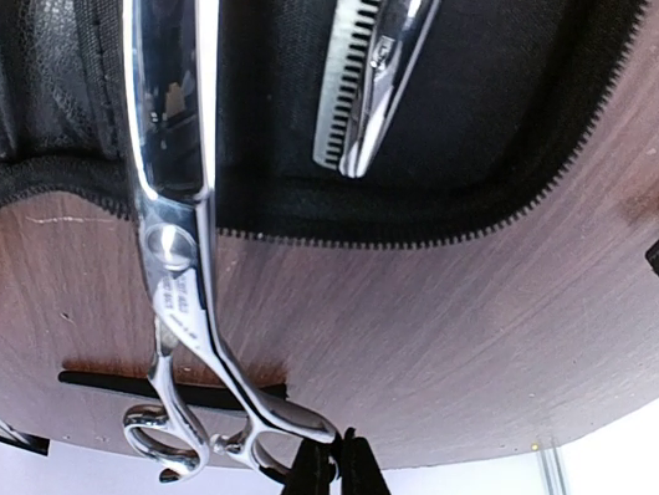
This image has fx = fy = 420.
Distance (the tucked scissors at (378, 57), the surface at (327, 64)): 8 mm
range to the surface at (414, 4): 54 mm
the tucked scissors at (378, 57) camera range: 61 mm
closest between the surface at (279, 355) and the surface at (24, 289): the surface at (24, 289)
